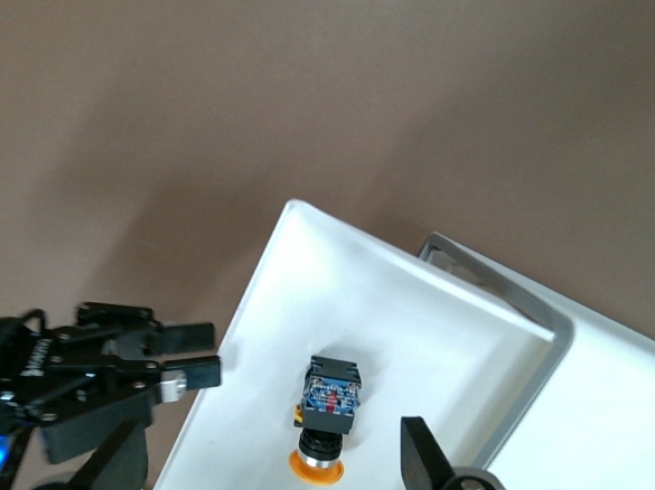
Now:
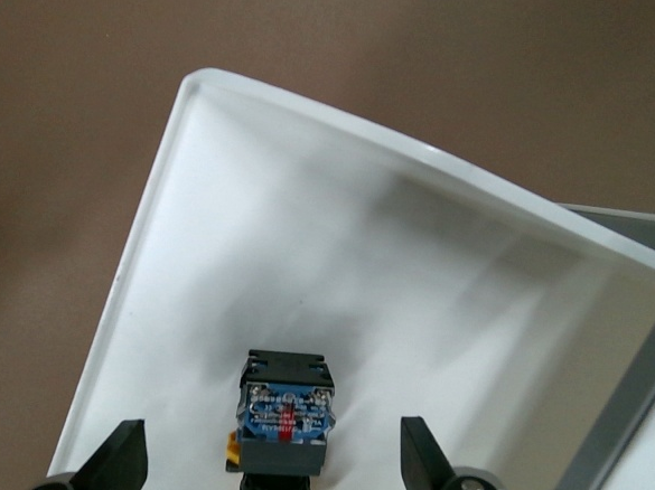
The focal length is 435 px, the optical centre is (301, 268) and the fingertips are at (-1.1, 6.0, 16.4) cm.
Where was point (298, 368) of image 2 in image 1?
[340, 370]
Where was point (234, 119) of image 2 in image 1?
[315, 223]
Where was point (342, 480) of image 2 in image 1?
[362, 442]
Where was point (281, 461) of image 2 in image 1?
[326, 423]
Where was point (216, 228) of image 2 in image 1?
[298, 281]
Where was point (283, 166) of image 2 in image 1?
[339, 249]
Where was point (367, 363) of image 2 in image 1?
[383, 370]
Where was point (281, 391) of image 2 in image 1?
[329, 382]
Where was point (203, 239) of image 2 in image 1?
[290, 287]
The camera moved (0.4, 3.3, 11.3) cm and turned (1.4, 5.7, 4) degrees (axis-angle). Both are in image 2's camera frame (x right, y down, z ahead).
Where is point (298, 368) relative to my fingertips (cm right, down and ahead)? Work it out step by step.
In image 1: (340, 370)
Lens distortion: small, but the parallax is too slight for a reliable depth
Estimated depth ≈ 17.1 cm
Right of the camera = (x − centre x) × depth ÷ focal length = (298 − 301) × 17.1 ÷ 435 = -0.1 cm
Down from the camera = (y − centre y) × depth ÷ focal length = (368 − 268) × 17.1 ÷ 435 = 3.9 cm
From the fingertips = (right, down, depth) − fingertips = (-0.1, 3.9, 17.1) − (-1.1, 6.0, 16.4) = (1.0, -2.1, 0.7) cm
Between the fingers? no
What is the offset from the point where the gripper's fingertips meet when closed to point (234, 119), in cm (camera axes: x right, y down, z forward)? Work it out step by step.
In image 1: (315, 223)
Lens distortion: small
Without the rotation = (315, 223) rotated by (-1.4, -5.7, -4) degrees = (269, 234)
Shift in y = 234 − 119 = 115 px
Pixels from centre = 234 − 268 = -34 px
Depth = (focal length × move down − pixels from centre × move ahead) ÷ shift = (435 × 3.3 − (-34) × 11.3) ÷ 115 = (1435.5 − (-384.2)) ÷ 115 = 1819.7 ÷ 115 = 15.8 cm
Right of the camera = (x − centre x) × depth ÷ focal length = (234 − 301) × 15.8 ÷ 435 = -2.4 cm
Down from the camera = (y − centre y) × depth ÷ focal length = (119 − 268) × 15.8 ÷ 435 = -5.4 cm
From the fingertips = (right, down, depth) − fingertips = (-2.4, -5.4, 15.8) − (-1.1, 6.0, 16.4) = (-1.3, -11.4, -0.6) cm
Between the fingers? no
